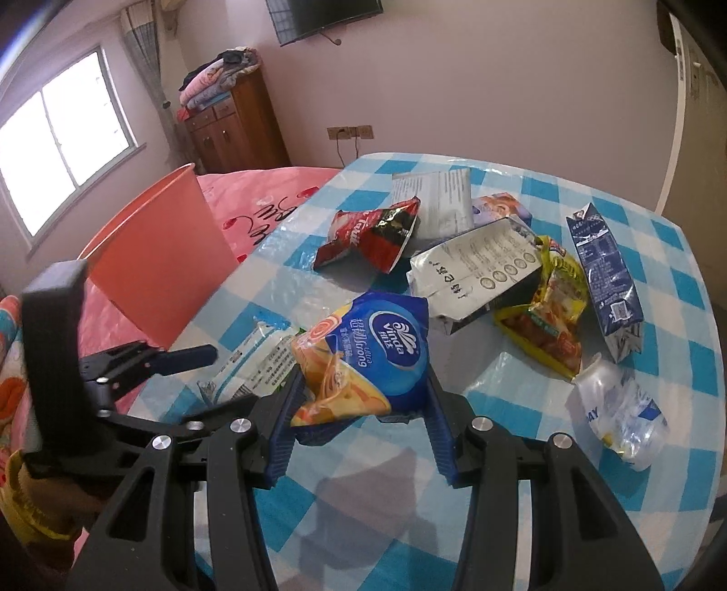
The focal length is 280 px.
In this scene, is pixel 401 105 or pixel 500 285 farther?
pixel 401 105

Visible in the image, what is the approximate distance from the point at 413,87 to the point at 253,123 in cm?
114.2

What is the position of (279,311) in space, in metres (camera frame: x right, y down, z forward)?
(-0.083, 0.009, 0.260)

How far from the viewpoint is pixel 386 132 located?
1.405 meters

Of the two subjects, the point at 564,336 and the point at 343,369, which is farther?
the point at 564,336

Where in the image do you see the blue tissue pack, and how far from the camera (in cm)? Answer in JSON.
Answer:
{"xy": [364, 359], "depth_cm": 10.2}

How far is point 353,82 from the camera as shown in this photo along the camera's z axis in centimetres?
121.9

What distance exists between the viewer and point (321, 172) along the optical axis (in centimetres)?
71.4

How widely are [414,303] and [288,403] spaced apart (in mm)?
68

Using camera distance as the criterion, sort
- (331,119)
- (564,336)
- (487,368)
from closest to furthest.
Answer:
1. (564,336)
2. (487,368)
3. (331,119)

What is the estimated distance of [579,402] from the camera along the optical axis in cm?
14.5

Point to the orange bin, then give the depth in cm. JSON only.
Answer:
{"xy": [155, 254], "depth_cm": 23.1}

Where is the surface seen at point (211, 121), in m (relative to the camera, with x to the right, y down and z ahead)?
(-1.186, -1.385, 1.583)

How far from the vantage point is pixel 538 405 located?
15.5 cm

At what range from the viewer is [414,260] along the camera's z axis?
18.1cm

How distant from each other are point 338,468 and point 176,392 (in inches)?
7.03

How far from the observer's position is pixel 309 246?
1.035ft

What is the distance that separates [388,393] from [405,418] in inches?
0.74

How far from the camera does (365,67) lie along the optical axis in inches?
43.89
